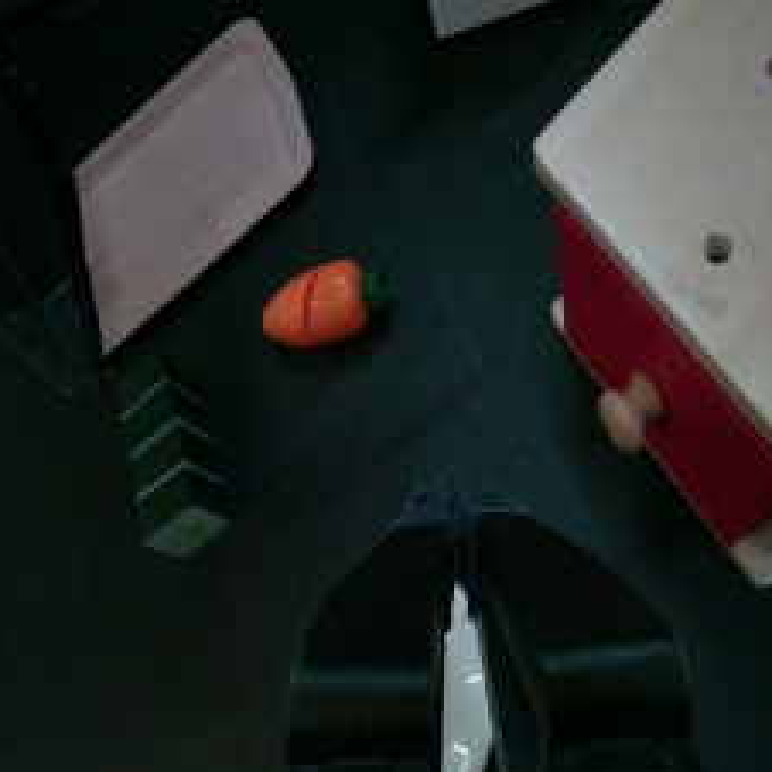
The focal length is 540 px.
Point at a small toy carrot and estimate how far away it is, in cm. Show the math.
Location: (333, 302)
Endpoints: (265, 324), (385, 284)
Size in pixels = sqrt((385 - 265)^2 + (324 - 284)^2) = 126 px
True size ≈ 8.0 cm
Distance = focal length * true size / size in pixels = 540 * 8.0 / 126 = 34.3 cm
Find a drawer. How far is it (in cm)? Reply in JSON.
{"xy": [715, 452], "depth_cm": 20.4}
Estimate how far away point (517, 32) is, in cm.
37.5
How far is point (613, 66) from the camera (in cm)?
20.5
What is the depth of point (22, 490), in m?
0.389
